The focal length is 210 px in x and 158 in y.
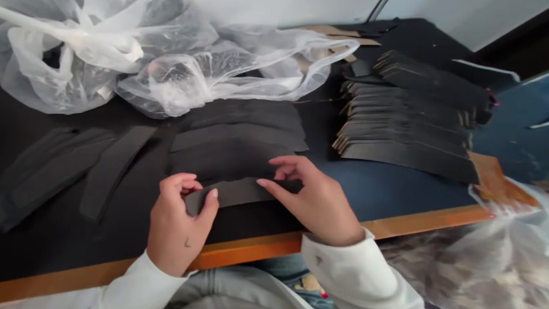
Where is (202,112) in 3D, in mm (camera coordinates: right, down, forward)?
(-124, -99, 347)

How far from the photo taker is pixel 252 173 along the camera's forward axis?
334 mm

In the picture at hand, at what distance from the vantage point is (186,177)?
240mm

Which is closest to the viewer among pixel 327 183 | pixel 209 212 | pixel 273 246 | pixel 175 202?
pixel 175 202

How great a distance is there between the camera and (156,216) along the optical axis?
0.710 ft

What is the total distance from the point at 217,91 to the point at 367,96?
0.27 metres

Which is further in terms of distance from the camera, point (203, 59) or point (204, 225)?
point (203, 59)

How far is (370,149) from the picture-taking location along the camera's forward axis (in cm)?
40.4

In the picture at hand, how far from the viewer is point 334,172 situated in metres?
0.39

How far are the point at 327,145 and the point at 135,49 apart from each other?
0.35 m

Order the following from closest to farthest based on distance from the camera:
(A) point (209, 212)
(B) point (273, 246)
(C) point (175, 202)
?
(C) point (175, 202), (A) point (209, 212), (B) point (273, 246)

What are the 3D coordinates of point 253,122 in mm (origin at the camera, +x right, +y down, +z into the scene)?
(-35, -70, 356)

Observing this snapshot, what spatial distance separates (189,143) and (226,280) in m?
0.28

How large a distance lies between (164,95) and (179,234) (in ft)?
0.77

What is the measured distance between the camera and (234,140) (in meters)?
0.33

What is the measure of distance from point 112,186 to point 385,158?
1.412ft

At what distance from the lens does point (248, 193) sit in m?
0.30

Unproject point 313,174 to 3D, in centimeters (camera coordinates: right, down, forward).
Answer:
(4.0, 3.0, 27.8)

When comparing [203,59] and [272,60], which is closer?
[203,59]

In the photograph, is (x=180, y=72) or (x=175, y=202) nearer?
(x=175, y=202)

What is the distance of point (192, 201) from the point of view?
0.797 ft

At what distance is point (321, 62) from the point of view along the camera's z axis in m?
0.40

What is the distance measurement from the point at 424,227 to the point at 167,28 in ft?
1.80
